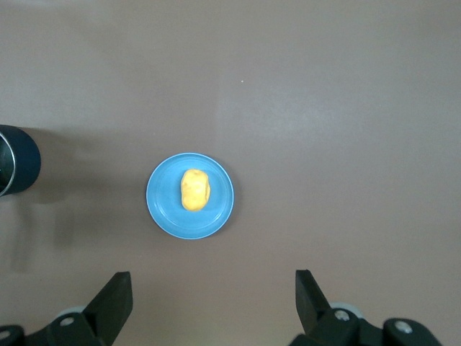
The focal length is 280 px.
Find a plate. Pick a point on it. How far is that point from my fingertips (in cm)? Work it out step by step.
Where the fingertips would meet: pixel (213, 275), depth ≈ 16.4 cm
Plate: pixel (183, 223), depth ≈ 64.9 cm
Forward = object depth - fingertip depth = 64.9 - 16.4 = 48.5 cm
Right of the fingertips ≈ -10.3 cm
Down from the fingertips ≈ 5.6 cm
Distance = √(forward² + right² + down²) = √(48.5² + (-10.3)² + 5.6²) = 49.9 cm
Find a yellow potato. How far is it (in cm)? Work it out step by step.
Pixel: (196, 189)
Opposite edges: (195, 169), (195, 210)
Apparent size = 210 - 169 = 41 px
Actual size ≈ 9.1 cm
Depth = focal length × actual size / apparent size = 280 × 9.1 / 41 = 62.1 cm
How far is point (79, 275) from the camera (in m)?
0.68
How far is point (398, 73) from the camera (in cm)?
60.8
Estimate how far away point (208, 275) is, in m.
0.67
